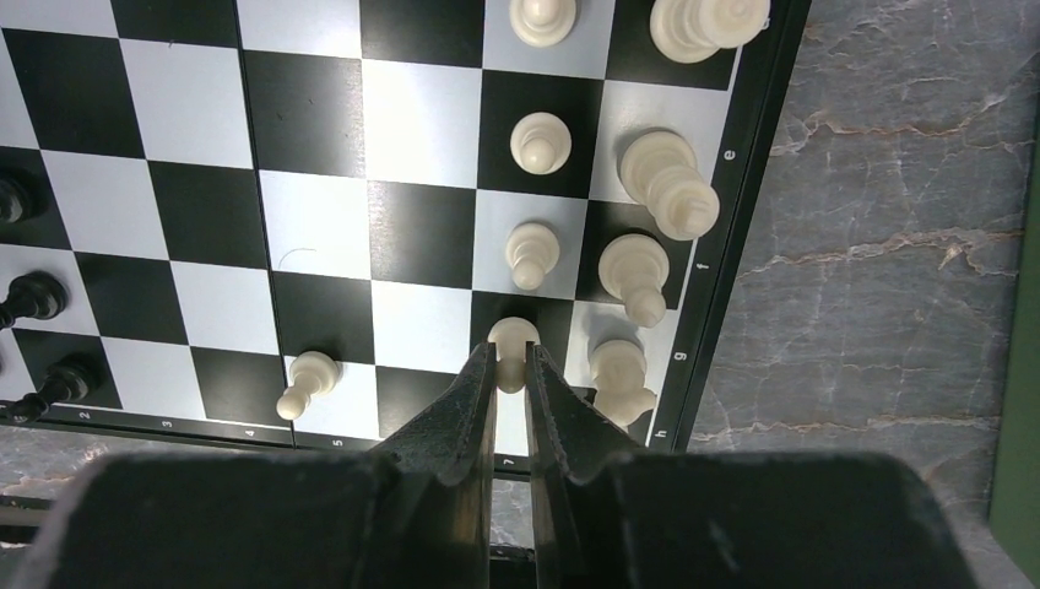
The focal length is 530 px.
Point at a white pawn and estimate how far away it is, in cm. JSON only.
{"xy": [312, 368], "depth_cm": 17.2}
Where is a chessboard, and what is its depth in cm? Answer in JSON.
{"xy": [254, 144], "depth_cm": 14.7}
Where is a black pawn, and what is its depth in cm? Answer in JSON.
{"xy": [37, 297], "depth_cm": 16.6}
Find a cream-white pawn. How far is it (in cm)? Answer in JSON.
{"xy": [633, 260], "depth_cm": 14.5}
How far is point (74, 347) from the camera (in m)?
0.182
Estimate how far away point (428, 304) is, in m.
0.166
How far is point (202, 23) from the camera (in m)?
0.135
